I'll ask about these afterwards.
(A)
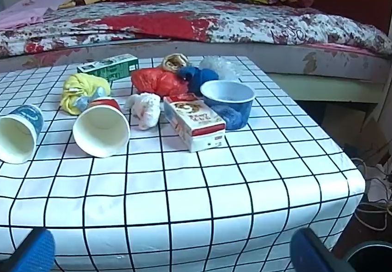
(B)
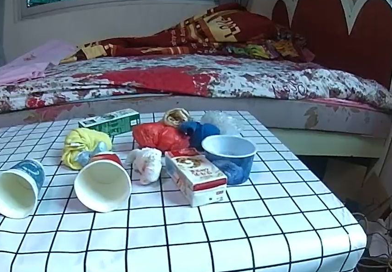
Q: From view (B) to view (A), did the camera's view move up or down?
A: Down.
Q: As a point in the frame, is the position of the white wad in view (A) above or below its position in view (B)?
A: Above.
